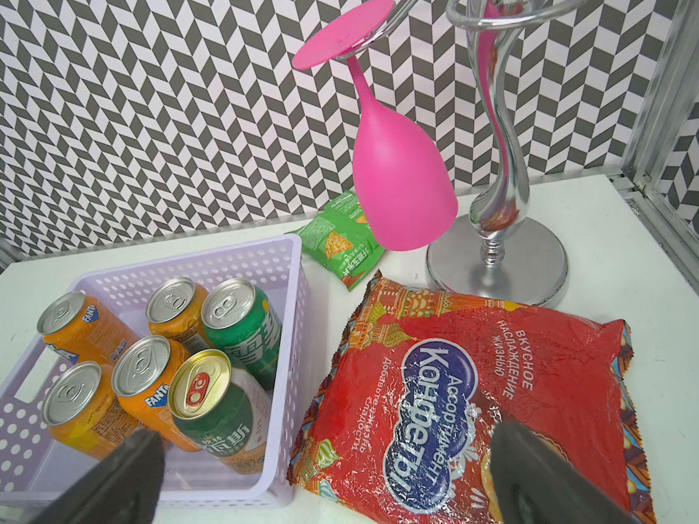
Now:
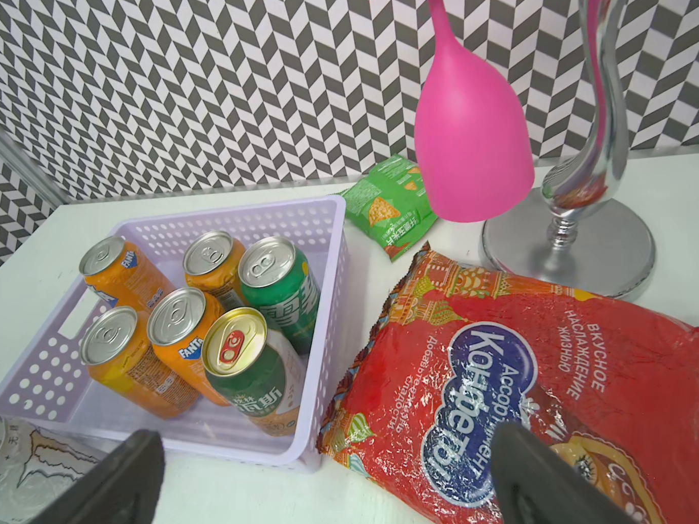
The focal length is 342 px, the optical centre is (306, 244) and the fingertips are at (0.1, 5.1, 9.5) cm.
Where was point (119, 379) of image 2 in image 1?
[83, 437]
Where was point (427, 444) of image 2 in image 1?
[388, 459]
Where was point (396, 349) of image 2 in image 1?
[356, 374]
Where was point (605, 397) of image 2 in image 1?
[534, 394]
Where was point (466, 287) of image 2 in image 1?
[414, 308]
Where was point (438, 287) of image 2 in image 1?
[390, 311]
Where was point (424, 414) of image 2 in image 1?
[384, 432]
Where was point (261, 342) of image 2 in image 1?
[226, 381]
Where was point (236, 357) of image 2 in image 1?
[202, 398]
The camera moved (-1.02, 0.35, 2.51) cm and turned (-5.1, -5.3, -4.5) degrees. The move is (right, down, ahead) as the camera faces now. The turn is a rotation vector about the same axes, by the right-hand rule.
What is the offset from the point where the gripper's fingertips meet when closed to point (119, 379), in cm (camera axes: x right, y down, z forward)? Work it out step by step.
Match in image 1: (83, 437)
Lens distortion: small
Without the rotation = (83, 437) rotated by (5.1, 5.3, 4.5) degrees = (122, 375)
Shift in y = 375 − 379 = -4 px, too small to triangulate
Estimated depth ≈ 29.7 cm
Right of the camera ≈ -16.4 cm
Down from the camera ≈ 11.1 cm
From the fingertips = (right, down, depth) − fingertips = (-16.4, 11.1, 29.7) − (0.1, 5.1, 9.5) = (-16.5, 6.0, 20.2) cm
If I closed now, would that point be between the fingertips? no
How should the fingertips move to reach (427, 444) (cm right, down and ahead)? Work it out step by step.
Match in image 1: (388, 459)
Lens distortion: small, but non-square pixels can throw off triangulation
Estimated depth ≈ 24.8 cm
Right of the camera ≈ 8.7 cm
Down from the camera ≈ 13.5 cm
From the fingertips = (right, down, depth) − fingertips = (8.7, 13.5, 24.8) − (0.1, 5.1, 9.5) = (8.6, 8.4, 15.3) cm
If I closed now, would that point be between the fingertips? no
